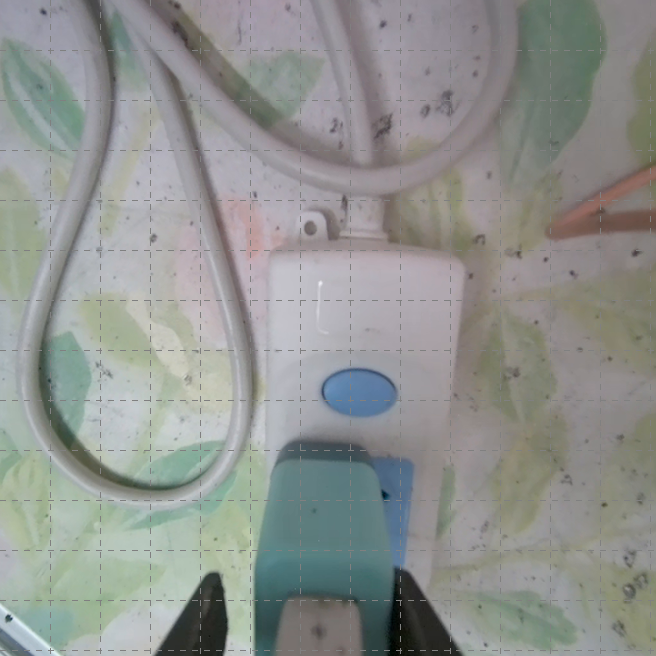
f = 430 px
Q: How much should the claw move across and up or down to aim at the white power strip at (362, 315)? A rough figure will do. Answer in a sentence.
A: It needs 1 inch right and 2 inches up.
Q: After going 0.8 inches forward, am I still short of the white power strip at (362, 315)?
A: yes
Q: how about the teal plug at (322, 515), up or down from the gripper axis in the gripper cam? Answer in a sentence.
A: Move up in the image.
